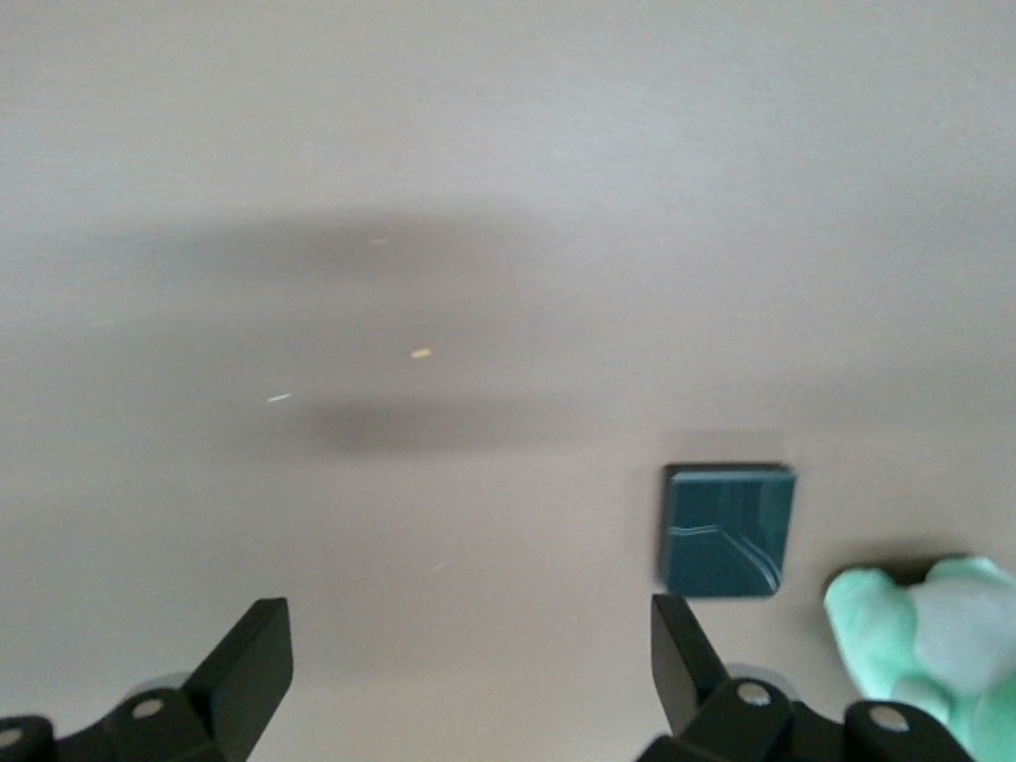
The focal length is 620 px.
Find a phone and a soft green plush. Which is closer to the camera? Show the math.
Phone: pixel (727, 532), depth ≈ 35.7 cm
Soft green plush: pixel (927, 627), depth ≈ 31.7 cm
Depths: 31.7 < 35.7
Closer: soft green plush
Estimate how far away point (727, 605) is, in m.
0.382
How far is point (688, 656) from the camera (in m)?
0.118
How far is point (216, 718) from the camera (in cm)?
11.3
